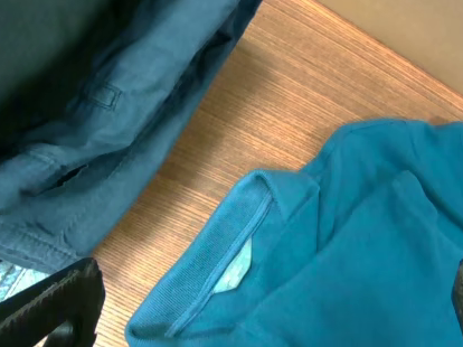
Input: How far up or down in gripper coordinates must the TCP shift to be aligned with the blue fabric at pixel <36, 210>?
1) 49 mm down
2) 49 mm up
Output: 1) 49 mm down
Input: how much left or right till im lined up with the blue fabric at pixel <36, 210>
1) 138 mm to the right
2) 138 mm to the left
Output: 2) 138 mm to the left
